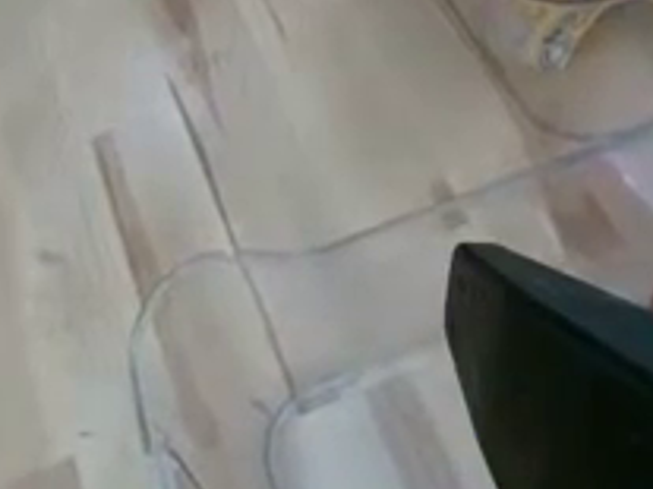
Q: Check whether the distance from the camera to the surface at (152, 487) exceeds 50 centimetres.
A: no
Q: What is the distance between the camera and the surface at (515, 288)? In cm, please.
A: 11.0 centimetres
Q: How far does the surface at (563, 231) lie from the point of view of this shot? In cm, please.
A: 40.0 centimetres
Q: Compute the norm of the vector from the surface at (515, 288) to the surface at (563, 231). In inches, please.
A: 11.7 inches
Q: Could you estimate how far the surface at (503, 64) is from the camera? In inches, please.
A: 17.0 inches
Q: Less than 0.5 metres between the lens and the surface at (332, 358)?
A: yes
